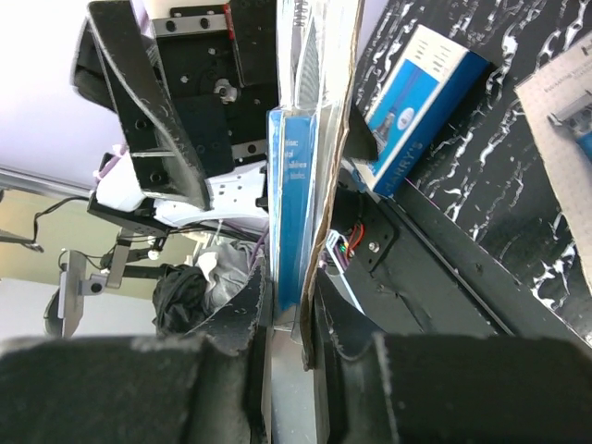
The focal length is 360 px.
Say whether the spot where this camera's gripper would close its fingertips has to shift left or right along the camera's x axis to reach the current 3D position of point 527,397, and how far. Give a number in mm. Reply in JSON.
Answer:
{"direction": "right", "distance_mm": 21}

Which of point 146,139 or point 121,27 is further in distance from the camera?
point 146,139

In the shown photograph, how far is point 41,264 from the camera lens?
2.091 meters

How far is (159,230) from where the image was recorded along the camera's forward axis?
55.6 centimetres

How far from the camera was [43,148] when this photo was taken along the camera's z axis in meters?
0.673

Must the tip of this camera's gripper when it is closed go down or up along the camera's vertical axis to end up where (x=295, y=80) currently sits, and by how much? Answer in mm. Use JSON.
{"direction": "up", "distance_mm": 62}

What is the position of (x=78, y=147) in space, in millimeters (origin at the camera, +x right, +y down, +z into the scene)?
(-424, -150, 688)

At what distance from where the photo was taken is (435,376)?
31 millimetres

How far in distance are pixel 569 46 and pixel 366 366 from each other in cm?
39.6

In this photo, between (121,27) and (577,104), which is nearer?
(121,27)

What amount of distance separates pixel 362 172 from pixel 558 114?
0.251 metres

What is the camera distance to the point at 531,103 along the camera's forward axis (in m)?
0.295

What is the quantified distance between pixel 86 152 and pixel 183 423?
79.1cm

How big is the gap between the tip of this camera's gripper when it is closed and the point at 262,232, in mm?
706

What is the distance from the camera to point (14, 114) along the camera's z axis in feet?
2.069

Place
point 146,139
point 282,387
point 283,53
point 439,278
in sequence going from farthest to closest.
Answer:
point 282,387, point 439,278, point 146,139, point 283,53

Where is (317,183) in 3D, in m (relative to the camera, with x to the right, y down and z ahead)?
(0.005, -0.013, 0.110)

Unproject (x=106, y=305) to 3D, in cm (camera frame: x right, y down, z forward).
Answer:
(-123.0, 50.9, 229.3)

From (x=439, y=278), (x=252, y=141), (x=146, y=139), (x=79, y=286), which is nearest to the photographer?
(x=146, y=139)

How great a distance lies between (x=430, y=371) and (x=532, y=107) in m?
0.335

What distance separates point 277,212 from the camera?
0.375 ft

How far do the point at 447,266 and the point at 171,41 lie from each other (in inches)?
12.76

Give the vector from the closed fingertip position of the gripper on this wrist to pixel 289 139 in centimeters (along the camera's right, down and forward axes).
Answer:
(-0.1, -4.5, -4.4)

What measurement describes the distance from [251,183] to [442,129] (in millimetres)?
246

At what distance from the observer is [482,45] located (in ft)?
1.320

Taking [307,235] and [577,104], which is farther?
[577,104]

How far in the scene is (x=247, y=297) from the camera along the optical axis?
10.5 centimetres
